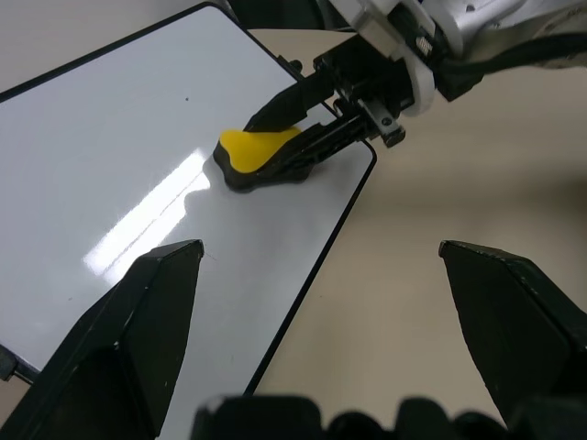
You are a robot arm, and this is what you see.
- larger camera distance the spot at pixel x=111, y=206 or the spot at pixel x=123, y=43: the spot at pixel x=123, y=43
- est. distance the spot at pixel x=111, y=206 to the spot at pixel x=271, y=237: 10.2 cm
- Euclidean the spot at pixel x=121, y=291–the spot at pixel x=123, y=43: 24.8 cm
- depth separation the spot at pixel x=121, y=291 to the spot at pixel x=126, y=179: 15.1 cm
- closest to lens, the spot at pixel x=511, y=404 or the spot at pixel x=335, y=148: the spot at pixel x=511, y=404
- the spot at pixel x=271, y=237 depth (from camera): 25.3 cm
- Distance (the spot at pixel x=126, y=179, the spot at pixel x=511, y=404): 21.6 cm
